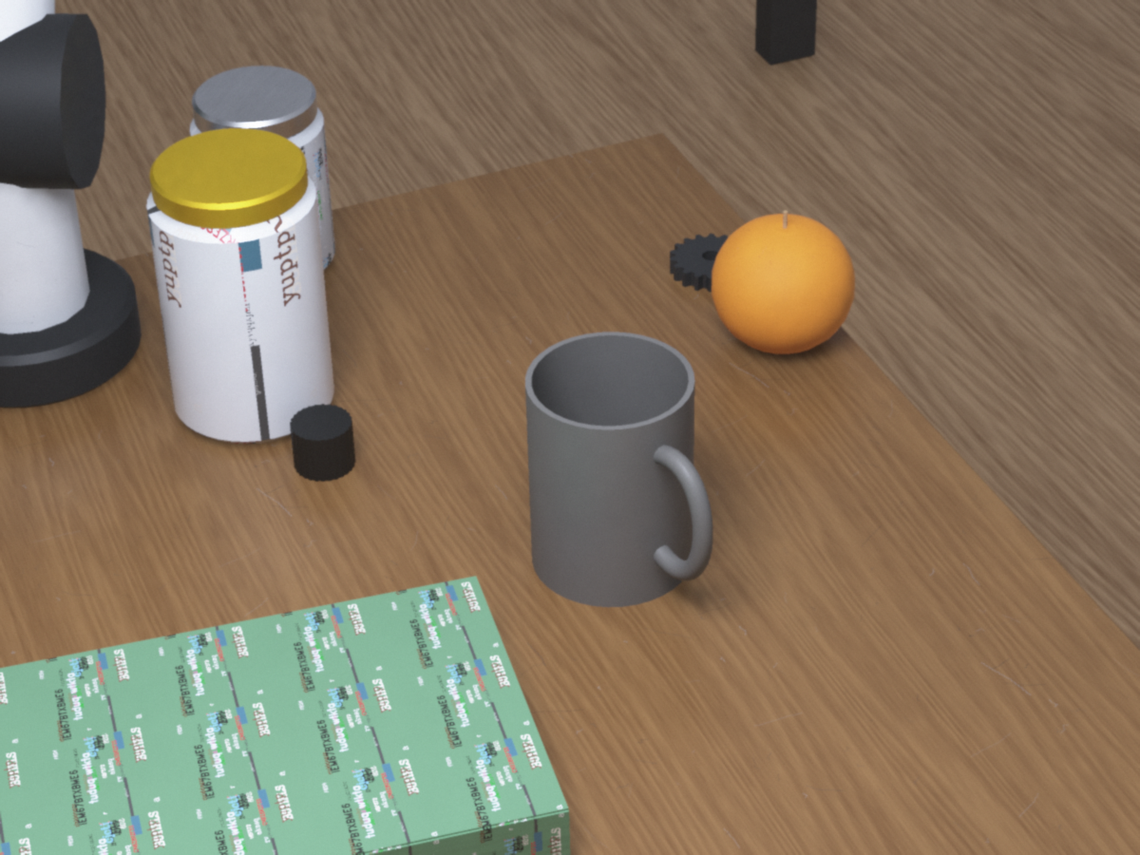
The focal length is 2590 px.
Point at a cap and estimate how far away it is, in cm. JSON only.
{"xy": [322, 443], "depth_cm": 135.5}
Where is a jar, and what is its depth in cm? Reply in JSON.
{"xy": [239, 283], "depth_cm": 133.0}
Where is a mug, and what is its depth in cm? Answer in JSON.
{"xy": [615, 475], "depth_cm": 123.3}
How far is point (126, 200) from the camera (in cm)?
331.2
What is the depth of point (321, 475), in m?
1.367
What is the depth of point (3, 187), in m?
1.372
